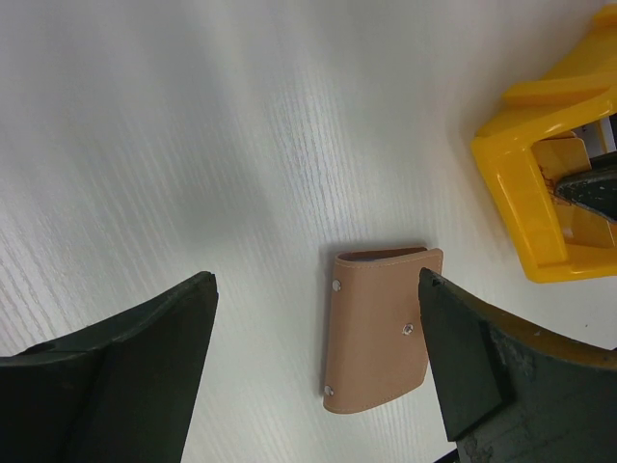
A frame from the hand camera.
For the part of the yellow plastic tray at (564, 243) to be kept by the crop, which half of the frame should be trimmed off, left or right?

left

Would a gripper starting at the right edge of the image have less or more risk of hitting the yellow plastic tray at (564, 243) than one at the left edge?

more

